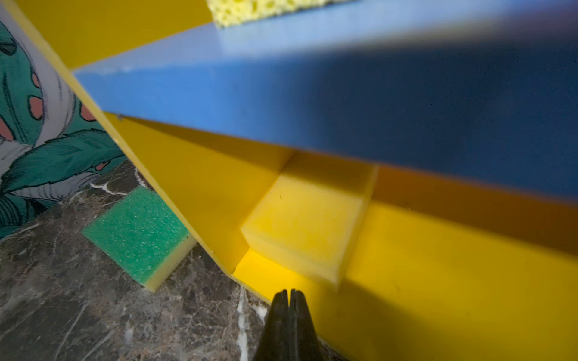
What's the horizontal offset of the pale yellow sponge at [302, 224] from the tool tip in this view? In inches, please.
=> Right by 0.5 inches
Relative to the hand, does the green sponge at [139, 232] fall on the left or right?
=> Left
What is the remaining forward travel for the fingers to reach the green sponge at [139, 232]? In inches, please.
=> 3.6 inches
what's the forward distance to the pale yellow sponge at [302, 224] from the fingertips along the tool axis
In inches, please.
=> 1.8 inches
